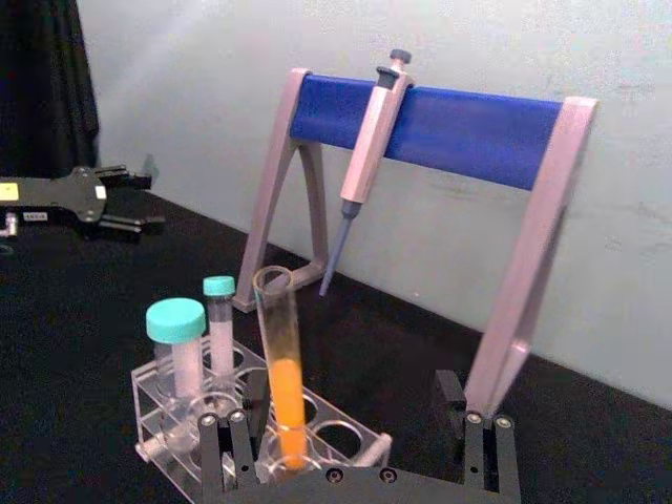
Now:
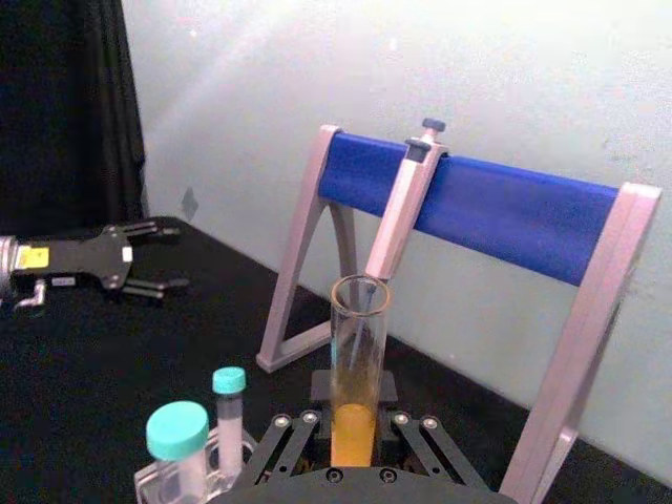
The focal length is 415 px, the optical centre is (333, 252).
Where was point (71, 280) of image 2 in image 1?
[44, 215]
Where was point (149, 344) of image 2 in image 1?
[121, 292]
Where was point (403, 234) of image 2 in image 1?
[375, 160]
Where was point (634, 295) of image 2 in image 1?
[577, 216]
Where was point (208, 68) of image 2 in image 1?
[168, 27]
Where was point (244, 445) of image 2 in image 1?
[234, 350]
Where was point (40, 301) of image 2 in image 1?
[12, 233]
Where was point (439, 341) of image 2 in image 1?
[404, 281]
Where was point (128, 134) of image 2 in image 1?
[80, 100]
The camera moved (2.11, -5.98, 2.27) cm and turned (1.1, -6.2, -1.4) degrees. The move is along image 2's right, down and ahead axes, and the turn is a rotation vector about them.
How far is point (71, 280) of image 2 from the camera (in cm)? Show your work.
In image 1: (44, 215)
Lens distortion: small
Corrected for the turn = (44, 215) rotated by (-1.1, 6.2, 1.4) degrees = (107, 219)
Disparity in y = 219 − 280 = -61 px
Pixels from centre = 219 − 252 = -33 px
Depth = (focal length × move down − pixels from centre × move ahead) ÷ disparity = (415 × (-5.98) − (-33) × 2.27) ÷ (-61) = (-2481.7 − (-74.91)) ÷ (-61) = -2406.79 ÷ (-61) = 39.5 cm
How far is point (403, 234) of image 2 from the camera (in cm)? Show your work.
In image 1: (375, 160)
Lens distortion: small
Corrected for the turn = (375, 160) rotated by (-1.1, 6.2, 1.4) degrees = (423, 168)
Disparity in y = 168 − 234 = -66 px
Pixels from centre = 168 − 252 = -84 px
Depth = (focal length × move down − pixels from centre × move ahead) ÷ disparity = (415 × (-5.98) − (-84) × 2.27) ÷ (-66) = (-2481.7 − (-190.68)) ÷ (-66) = -2291.02 ÷ (-66) = 34.7 cm
